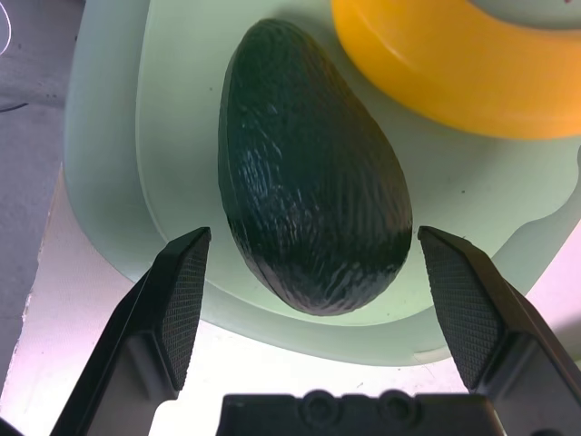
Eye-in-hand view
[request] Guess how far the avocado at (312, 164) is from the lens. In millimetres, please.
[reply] The camera is 97 millimetres from the avocado at (312, 164).
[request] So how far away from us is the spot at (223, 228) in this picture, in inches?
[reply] The camera is 5.9 inches from the spot at (223, 228).
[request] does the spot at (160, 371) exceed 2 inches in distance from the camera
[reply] yes
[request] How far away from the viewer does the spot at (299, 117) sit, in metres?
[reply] Roughly 0.100 metres from the viewpoint.
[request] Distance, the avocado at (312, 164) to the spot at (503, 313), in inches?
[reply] Roughly 2.2 inches in a straight line.
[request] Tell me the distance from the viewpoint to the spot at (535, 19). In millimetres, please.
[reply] Approximately 124 millimetres.
